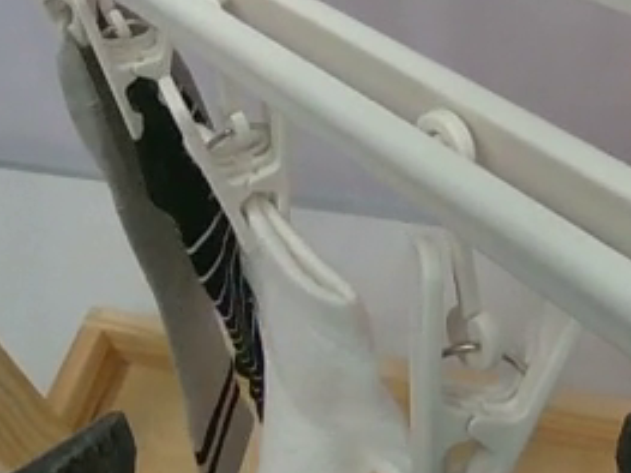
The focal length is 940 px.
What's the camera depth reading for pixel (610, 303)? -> 0.117 m
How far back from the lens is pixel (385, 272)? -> 0.699 m
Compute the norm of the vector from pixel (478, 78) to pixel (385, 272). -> 0.162 m
